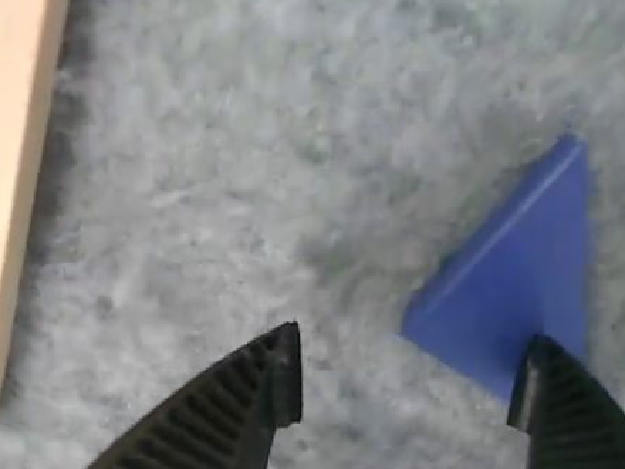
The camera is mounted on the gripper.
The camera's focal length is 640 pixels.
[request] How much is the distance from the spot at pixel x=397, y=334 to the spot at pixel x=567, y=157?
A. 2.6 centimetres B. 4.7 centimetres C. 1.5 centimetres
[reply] B.
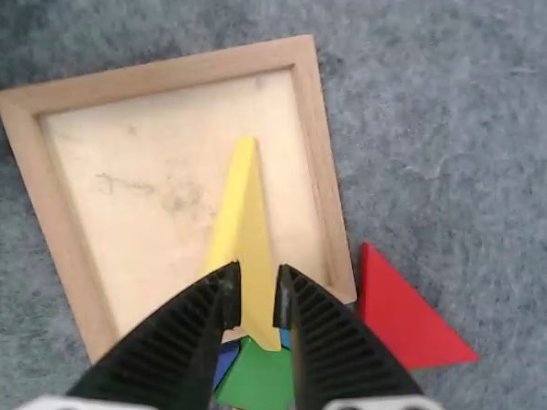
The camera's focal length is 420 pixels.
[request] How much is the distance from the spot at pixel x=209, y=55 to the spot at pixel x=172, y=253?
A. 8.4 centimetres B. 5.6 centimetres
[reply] A.
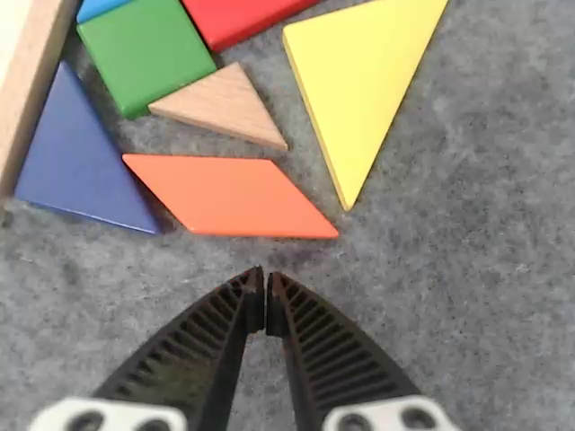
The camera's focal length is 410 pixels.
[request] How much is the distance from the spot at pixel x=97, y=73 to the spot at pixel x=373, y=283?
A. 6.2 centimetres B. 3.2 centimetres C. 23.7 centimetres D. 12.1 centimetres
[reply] D.
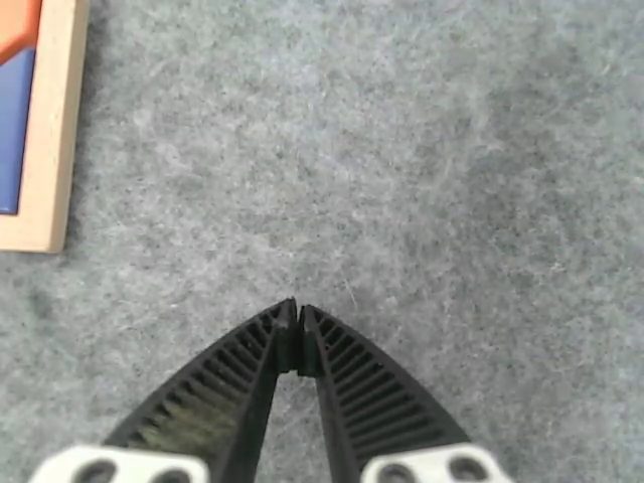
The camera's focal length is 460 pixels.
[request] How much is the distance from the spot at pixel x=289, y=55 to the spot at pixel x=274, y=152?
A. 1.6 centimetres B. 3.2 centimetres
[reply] B.
